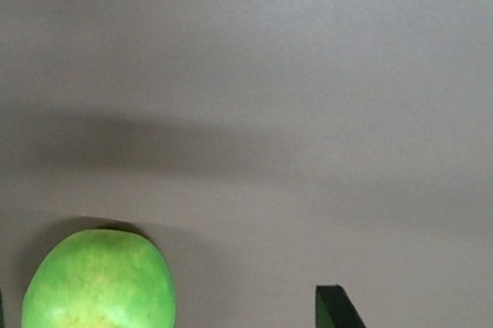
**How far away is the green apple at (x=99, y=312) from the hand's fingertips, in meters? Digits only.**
0.099

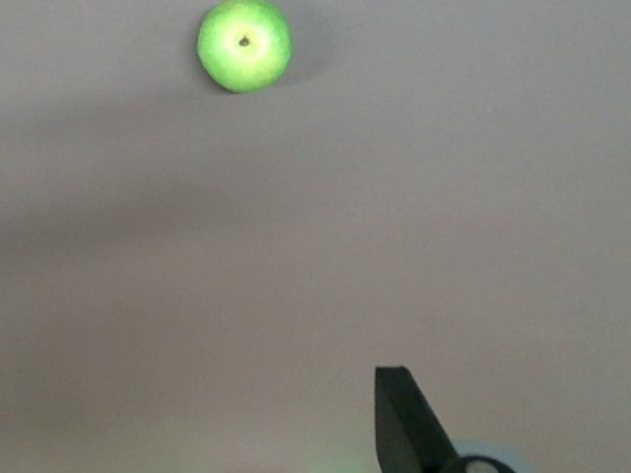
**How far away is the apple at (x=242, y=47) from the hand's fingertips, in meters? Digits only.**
0.389

